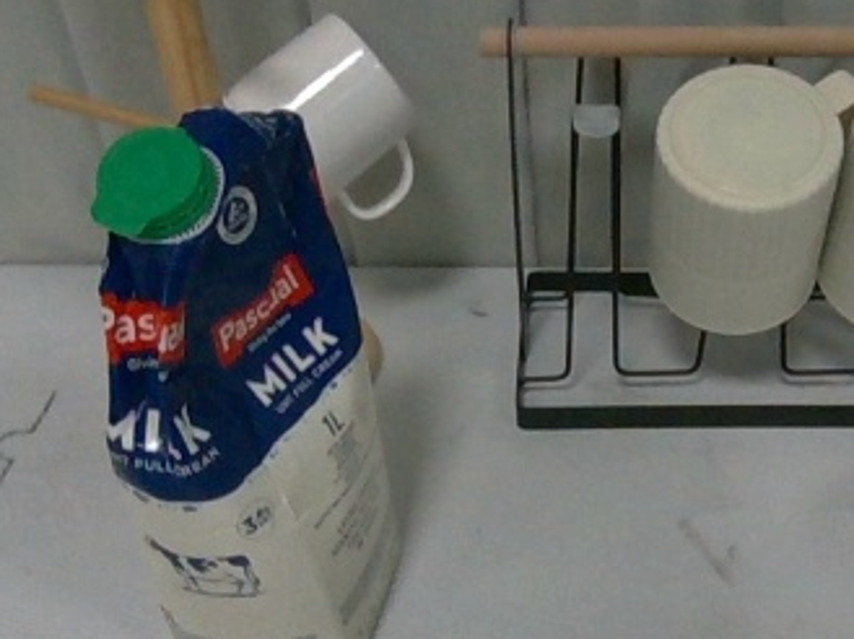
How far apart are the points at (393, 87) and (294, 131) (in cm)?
16.4
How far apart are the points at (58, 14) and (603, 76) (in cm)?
27.7
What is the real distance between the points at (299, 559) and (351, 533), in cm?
2.9
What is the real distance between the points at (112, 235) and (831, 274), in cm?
30.6
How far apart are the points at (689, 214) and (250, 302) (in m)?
0.18
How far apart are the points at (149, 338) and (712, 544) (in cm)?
25.6
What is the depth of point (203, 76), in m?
0.44
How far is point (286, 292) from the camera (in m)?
0.35
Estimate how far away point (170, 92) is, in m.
0.45
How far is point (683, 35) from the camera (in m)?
0.49
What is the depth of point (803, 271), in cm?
44.6
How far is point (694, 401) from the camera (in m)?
0.53
